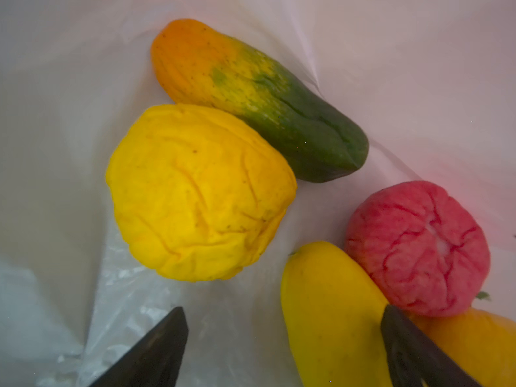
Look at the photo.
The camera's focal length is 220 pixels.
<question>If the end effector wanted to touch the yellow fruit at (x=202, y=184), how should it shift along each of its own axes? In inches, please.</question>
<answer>1.0 in to the left, 2.3 in up and 0.1 in forward</answer>
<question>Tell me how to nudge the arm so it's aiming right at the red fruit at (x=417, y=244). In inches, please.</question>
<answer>2.8 in to the right and 0.6 in up</answer>
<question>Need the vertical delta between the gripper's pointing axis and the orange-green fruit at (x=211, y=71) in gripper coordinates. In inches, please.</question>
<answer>3.5 in up</answer>
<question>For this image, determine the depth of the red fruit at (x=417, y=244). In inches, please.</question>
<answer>4.5 in</answer>
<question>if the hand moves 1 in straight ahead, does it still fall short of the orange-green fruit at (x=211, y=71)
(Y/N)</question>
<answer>Y</answer>
